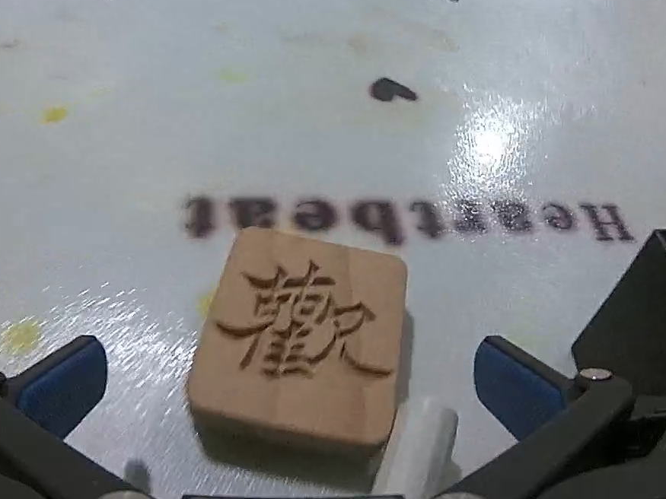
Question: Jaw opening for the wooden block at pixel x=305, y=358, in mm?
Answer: 63 mm

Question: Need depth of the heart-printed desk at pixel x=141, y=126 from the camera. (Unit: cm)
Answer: 27.4 cm

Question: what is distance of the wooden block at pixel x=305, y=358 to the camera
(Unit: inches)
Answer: 6.7 in

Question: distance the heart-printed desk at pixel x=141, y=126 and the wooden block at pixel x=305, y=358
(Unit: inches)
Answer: 6.1 in

